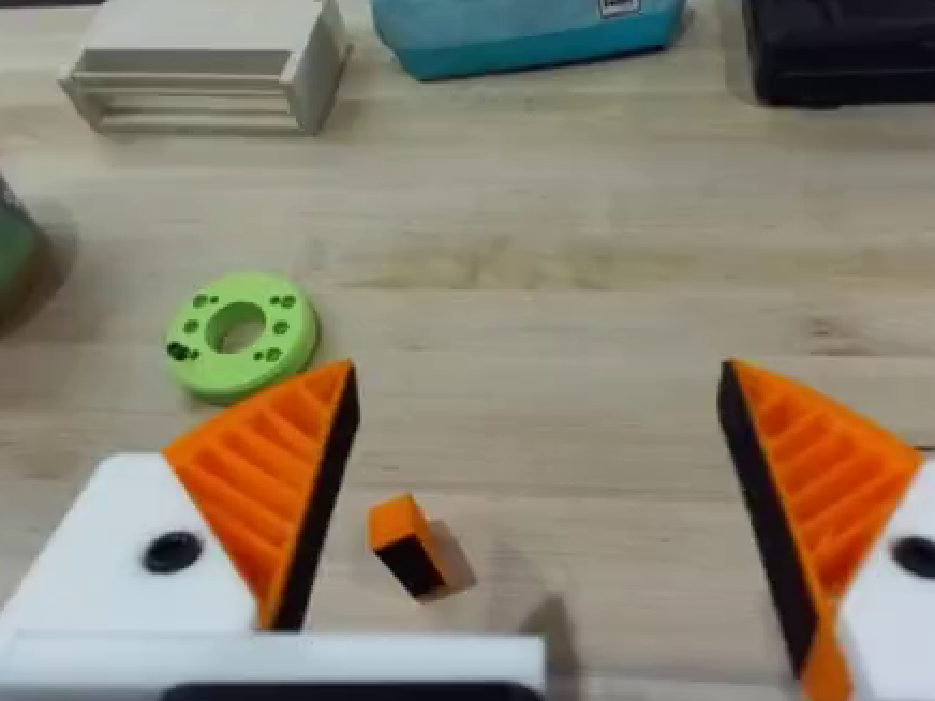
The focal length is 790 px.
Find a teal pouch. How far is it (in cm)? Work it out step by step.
Pixel: (479, 16)
Opposite edges: (376, 19), (680, 19)
Size in the image = 680 − 376 = 304 px
Real size ≈ 23.1 cm
Distance from the camera = focal length × real size ÷ size in the image = 790 × 23.1 ÷ 304 = 60.0 cm
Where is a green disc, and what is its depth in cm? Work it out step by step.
Pixel: (226, 367)
Opposite edges: (169, 367), (310, 300)
Size in the image = √((310 − 169)² + (367 − 300)²) = 156 px
Real size ≈ 9.1 cm
Distance from the camera = focal length × real size ÷ size in the image = 790 × 9.1 ÷ 156 = 46.1 cm
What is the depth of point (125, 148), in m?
0.606
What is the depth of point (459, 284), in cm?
50.9
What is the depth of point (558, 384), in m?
0.463
